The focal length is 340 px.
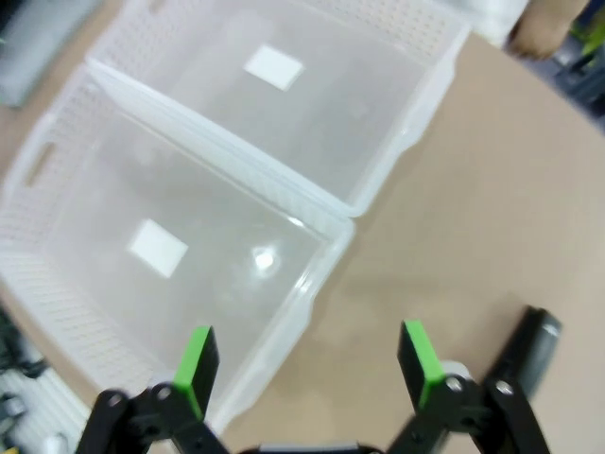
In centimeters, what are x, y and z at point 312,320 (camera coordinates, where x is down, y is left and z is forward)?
(7.3, -0.5, 28.6)

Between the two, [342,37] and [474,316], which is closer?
[474,316]

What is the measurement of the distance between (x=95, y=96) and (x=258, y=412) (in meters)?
0.337

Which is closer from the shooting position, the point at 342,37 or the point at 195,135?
the point at 195,135

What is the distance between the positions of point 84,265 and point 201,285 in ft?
0.440

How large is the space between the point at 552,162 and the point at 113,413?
0.399 m

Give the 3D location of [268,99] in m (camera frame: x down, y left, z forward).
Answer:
(-0.126, 0.036, 0.305)

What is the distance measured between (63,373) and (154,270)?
0.170 m

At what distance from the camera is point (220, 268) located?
28.5 centimetres

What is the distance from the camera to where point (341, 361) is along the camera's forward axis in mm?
280

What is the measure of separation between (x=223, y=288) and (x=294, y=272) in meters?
0.062

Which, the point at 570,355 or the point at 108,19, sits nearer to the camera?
the point at 570,355

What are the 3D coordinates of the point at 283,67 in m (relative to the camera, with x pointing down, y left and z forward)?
(-0.163, 0.023, 0.309)

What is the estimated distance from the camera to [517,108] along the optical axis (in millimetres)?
299

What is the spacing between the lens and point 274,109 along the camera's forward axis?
30.3cm

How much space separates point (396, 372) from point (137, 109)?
33.7 centimetres

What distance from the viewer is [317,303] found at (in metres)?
0.287

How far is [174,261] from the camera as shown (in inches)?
11.32

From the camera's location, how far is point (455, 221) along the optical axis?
28.9 centimetres

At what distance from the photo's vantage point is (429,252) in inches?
11.32

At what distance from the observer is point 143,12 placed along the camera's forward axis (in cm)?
26.4
